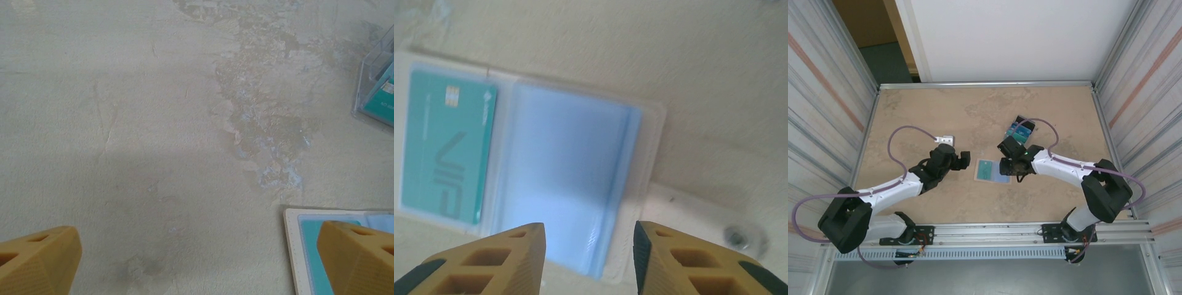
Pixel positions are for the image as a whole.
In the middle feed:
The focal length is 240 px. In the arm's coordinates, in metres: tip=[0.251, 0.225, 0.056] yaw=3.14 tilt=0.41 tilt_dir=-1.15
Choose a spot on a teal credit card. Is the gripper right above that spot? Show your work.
Teal credit card: pixel (445, 153)
Where the gripper would land: (605, 199)
Gap right in the picture ~ -0.098 m
Gap up in the picture ~ 0.025 m
Picture right, in the arm's axes = (cos(yaw), sin(yaw)) = (cos(3.14), sin(3.14)) = (-1.000, 0.002)
Picture up, in the arm's axes = (-sin(yaw), cos(yaw)) = (-0.002, -1.000)
Move = gap right * picture right + gap up * picture up = -0.098 * (-1.000, 0.002) + 0.025 * (-0.002, -1.000) = (0.098, -0.025) m
Goal = tip + move = (0.251, 0.225) + (0.098, -0.025) = (0.349, 0.200) m
Length of the move = sqrt(0.098**2 + (-0.025)**2) = 0.101 m
Lined up (within 0.02 m)? 0.101 >= 0.02, so no
